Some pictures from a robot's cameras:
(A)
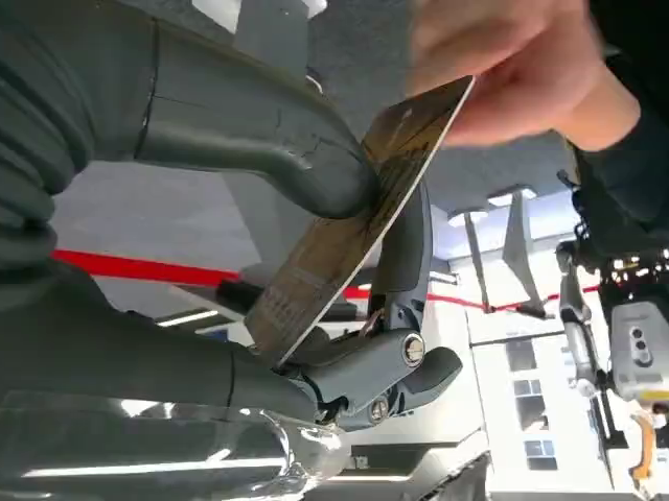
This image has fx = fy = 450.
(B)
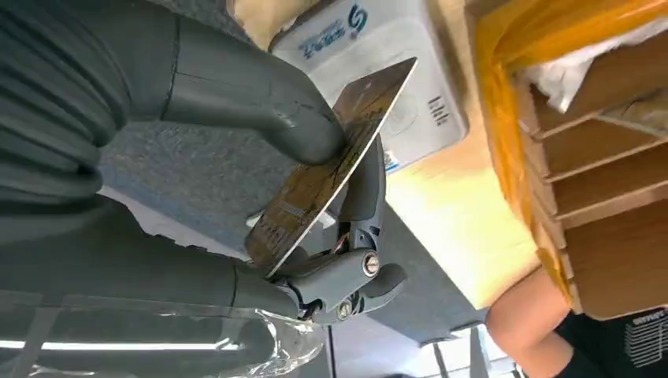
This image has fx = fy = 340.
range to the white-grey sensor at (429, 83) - 0.7 ft
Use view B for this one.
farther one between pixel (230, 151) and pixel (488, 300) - Pixel (230, 151)
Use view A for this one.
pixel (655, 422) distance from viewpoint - 4.7 ft
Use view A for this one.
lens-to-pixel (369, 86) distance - 6.3 ft
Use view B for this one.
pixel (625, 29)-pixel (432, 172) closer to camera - Pixel (625, 29)
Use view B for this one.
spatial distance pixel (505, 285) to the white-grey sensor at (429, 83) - 1.5 ft
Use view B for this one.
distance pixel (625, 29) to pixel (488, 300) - 1.7 ft
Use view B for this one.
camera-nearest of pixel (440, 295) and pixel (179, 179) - Pixel (179, 179)
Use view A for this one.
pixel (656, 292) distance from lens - 4.8 ft
